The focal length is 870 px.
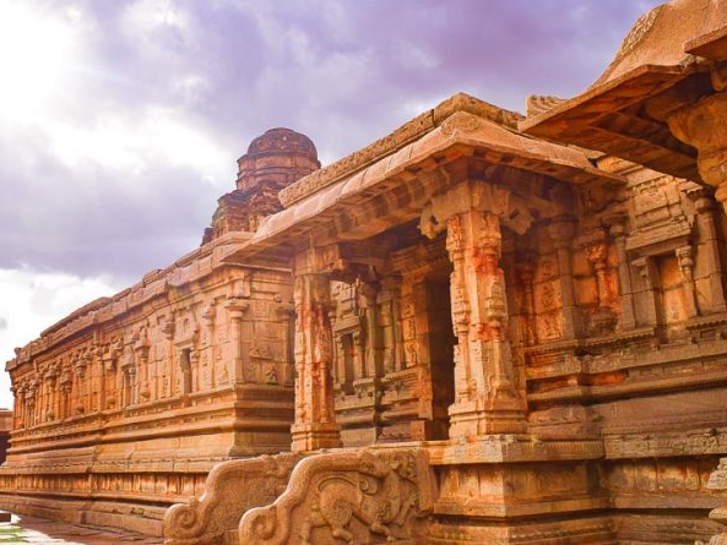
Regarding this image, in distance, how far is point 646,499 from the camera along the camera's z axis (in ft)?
30.1

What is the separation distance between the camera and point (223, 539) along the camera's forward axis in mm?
9736

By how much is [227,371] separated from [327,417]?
356cm

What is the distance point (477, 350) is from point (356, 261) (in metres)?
3.51

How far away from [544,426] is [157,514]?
838 centimetres

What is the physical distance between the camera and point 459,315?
9442 mm

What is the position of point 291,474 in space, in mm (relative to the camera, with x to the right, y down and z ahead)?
(-798, 2230, 9612)

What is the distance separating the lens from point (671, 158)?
318 inches

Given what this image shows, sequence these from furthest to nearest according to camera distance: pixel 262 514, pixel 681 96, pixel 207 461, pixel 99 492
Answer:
pixel 99 492
pixel 207 461
pixel 262 514
pixel 681 96

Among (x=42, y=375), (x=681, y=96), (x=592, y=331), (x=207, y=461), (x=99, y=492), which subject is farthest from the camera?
(x=42, y=375)

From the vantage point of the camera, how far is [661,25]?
705 cm

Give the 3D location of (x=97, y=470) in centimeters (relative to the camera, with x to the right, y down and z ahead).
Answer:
(-590, 441, 1914)

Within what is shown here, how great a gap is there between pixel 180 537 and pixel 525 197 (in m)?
5.38

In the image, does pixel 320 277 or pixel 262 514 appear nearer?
pixel 262 514

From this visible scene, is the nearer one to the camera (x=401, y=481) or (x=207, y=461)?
(x=401, y=481)

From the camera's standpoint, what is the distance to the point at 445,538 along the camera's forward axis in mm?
9065

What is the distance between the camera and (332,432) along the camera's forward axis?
1182cm

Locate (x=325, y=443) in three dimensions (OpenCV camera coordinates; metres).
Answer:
(-0.51, 2.30, 11.70)

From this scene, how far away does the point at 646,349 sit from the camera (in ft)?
31.9

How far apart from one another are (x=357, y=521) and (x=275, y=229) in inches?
170

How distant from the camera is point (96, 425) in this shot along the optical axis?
66.7ft

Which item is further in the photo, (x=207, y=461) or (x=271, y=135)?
(x=271, y=135)

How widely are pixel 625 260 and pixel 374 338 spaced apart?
453 cm
